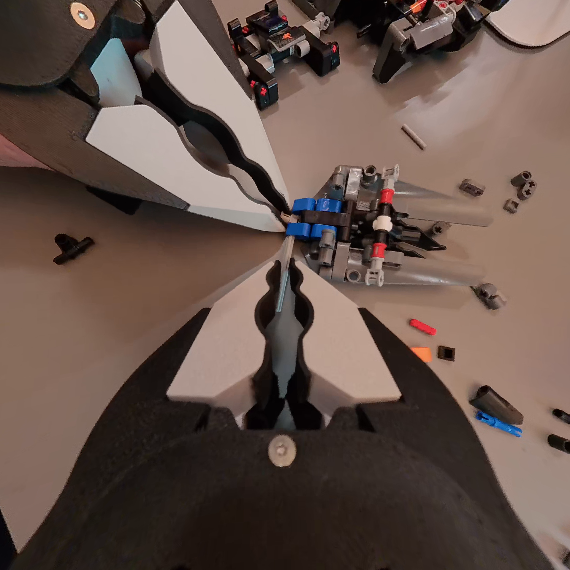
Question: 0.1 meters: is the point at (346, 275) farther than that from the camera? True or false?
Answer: True.

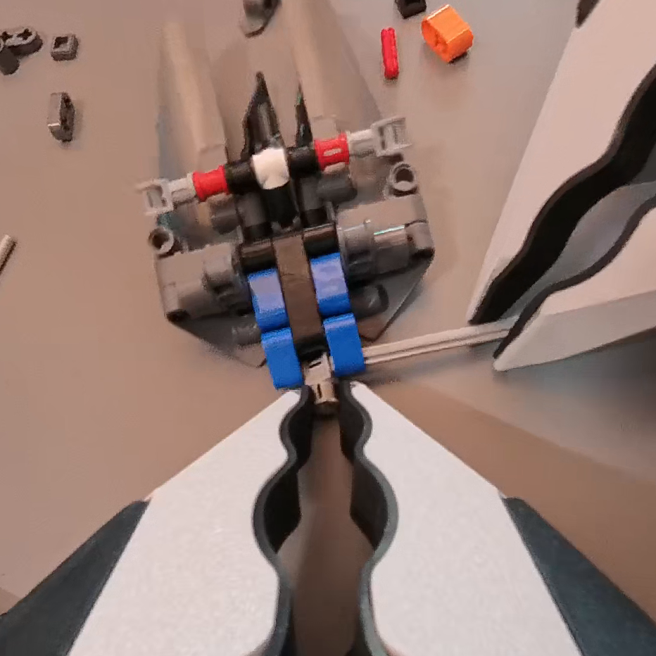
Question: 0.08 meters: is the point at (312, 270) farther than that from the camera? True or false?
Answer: True.

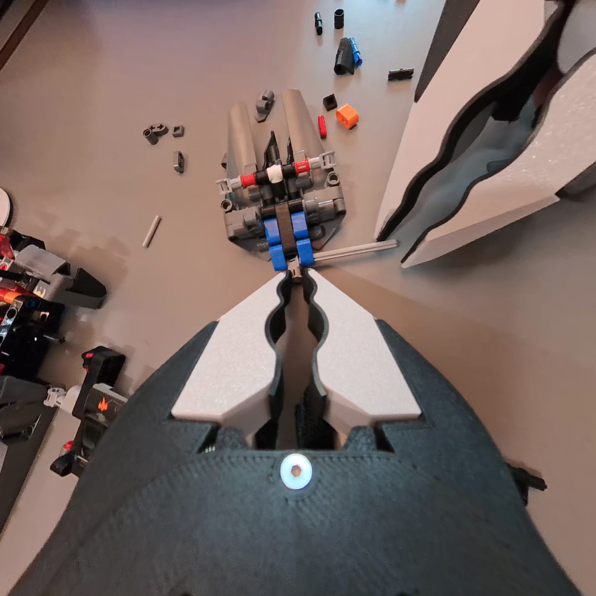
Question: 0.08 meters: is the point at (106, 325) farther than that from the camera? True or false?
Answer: True.

